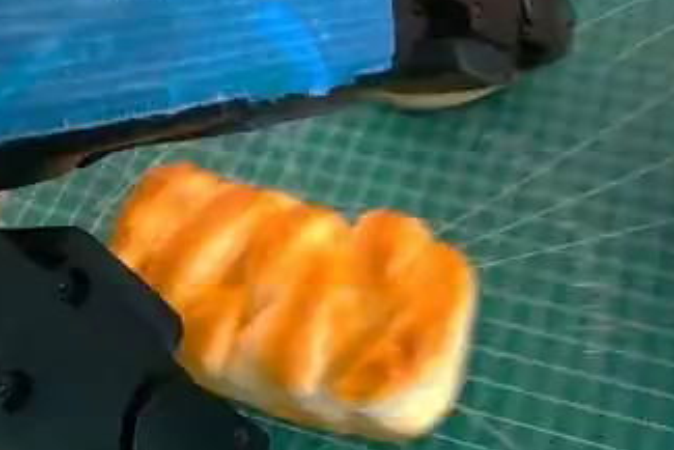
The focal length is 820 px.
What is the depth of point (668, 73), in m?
0.291
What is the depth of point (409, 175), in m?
0.278
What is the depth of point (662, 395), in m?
0.230
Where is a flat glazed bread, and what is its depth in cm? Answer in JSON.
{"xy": [299, 299], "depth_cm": 21.5}
